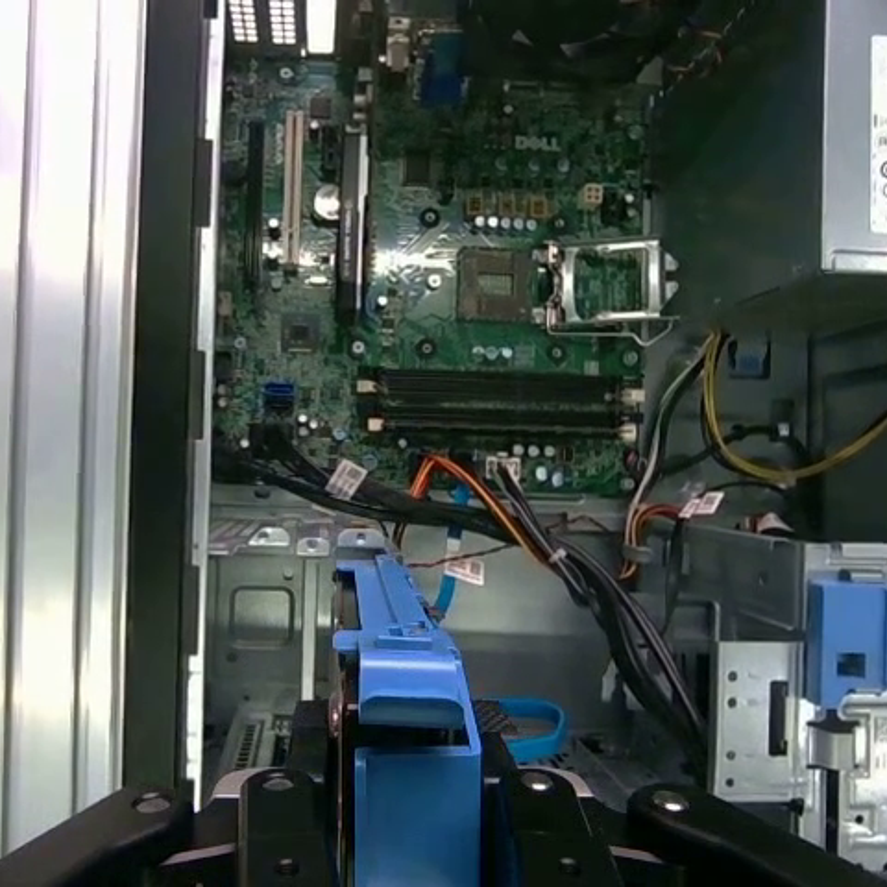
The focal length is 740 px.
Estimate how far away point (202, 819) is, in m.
0.111
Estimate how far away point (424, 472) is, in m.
0.379
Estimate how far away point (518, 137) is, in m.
0.419
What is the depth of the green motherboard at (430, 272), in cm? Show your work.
Actual size ≈ 20.4 cm
Edge pixels: (418, 451), (442, 97)
Size in the image = √((442 − 418)² + (451 − 97)²) = 355 px
Distance = focal length × actual size / size in the image = 740 × 20.4 / 355 = 42.5 cm
